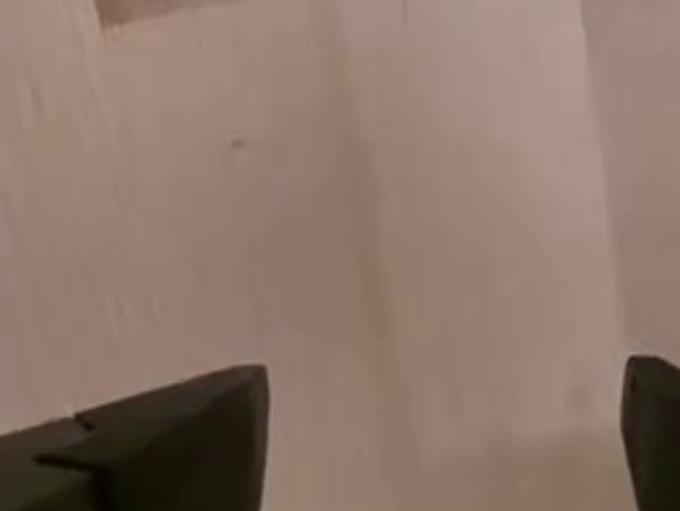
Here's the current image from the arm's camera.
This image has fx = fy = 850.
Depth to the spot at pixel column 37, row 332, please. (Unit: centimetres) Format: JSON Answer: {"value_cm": 18}
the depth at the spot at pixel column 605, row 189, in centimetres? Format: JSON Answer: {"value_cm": 17}
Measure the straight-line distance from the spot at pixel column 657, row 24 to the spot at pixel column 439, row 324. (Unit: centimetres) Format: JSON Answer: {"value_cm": 7}
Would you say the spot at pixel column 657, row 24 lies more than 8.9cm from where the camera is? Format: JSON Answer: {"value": true}
